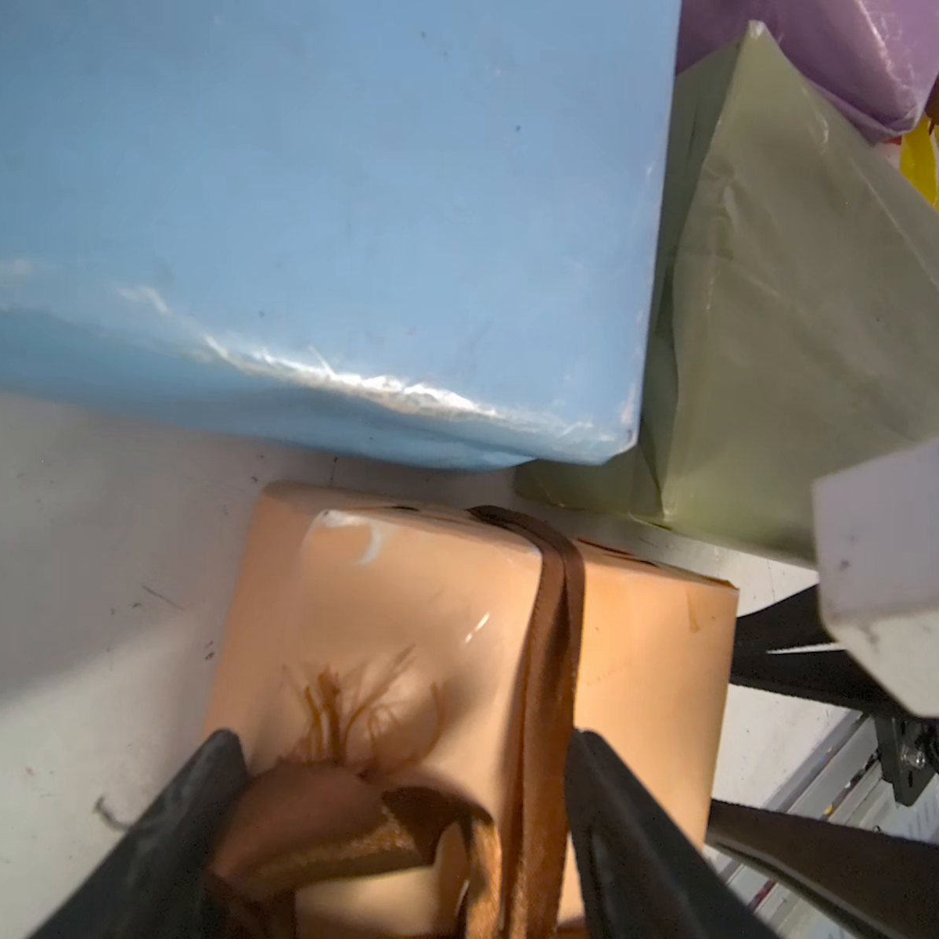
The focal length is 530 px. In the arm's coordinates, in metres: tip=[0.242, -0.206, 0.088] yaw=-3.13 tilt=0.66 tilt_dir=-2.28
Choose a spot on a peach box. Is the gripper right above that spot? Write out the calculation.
Peach box: pixel (409, 584)
Where the gripper would land: (416, 761)
Gap right in the image ≈ -0.004 m
Gap up in the image ≈ 0.031 m
Image right, in the arm's axes = (cos(yaw), sin(yaw)) = (cos(-3.13), sin(-3.13)) = (-1.000, -0.012)
Image up, in the arm's axes = (-sin(yaw), cos(yaw)) = (0.012, -1.000)
Move = gap right × image right + gap up × image up = -0.004 × (-1.000, -0.012) + 0.031 × (0.012, -1.000) = (0.004, -0.031) m
Target = tip + move = (0.242, -0.206) + (0.004, -0.031) = (0.246, -0.237) m
Length of the move = √(0.004² + (-0.031)²) = 0.031 m
Lined up (within 0.02 m)? 0.031 ≥ 0.02, so no
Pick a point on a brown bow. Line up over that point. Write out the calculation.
Brown bow: pixel (319, 811)
Where the gripper would land: (416, 761)
Gap right in the image ≈ -0.021 m
Gap up in the image ≈ 0.003 m
Image right, in the arm's axes = (cos(yaw), sin(yaw)) = (cos(-3.13), sin(-3.13)) = (-1.000, -0.012)
Image up, in the arm's axes = (-sin(yaw), cos(yaw)) = (0.012, -1.000)
Move = gap right × image right + gap up × image up = -0.021 × (-1.000, -0.012) + 0.003 × (0.012, -1.000) = (0.021, -0.003) m
Target = tip + move = (0.242, -0.206) + (0.021, -0.003) = (0.263, -0.209) m
Length of the move = √(0.021² + (-0.003)²) = 0.021 m
Lined up before moving (within 0.02 m)? 0.021 ≥ 0.02, so no
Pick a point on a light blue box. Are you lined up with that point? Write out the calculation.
Light blue box: pixel (245, 205)
Where the gripper would land: (416, 761)
Gap right in the image ≈ -0.031 m
Gap up in the image ≈ 0.084 m
Image right, in the arm's axes = (cos(yaw), sin(yaw)) = (cos(-3.13), sin(-3.13)) = (-1.000, -0.012)
Image up, in the arm's axes = (-sin(yaw), cos(yaw)) = (0.012, -1.000)
Move = gap right × image right + gap up × image up = -0.031 × (-1.000, -0.012) + 0.084 × (0.012, -1.000) = (0.032, -0.084) m
Target = tip + move = (0.242, -0.206) + (0.032, -0.084) = (0.274, -0.290) m
Length of the move = √(0.032² + (-0.084)²) = 0.090 m
Lined up (within 0.02 m)? 0.090 ≥ 0.02, so no
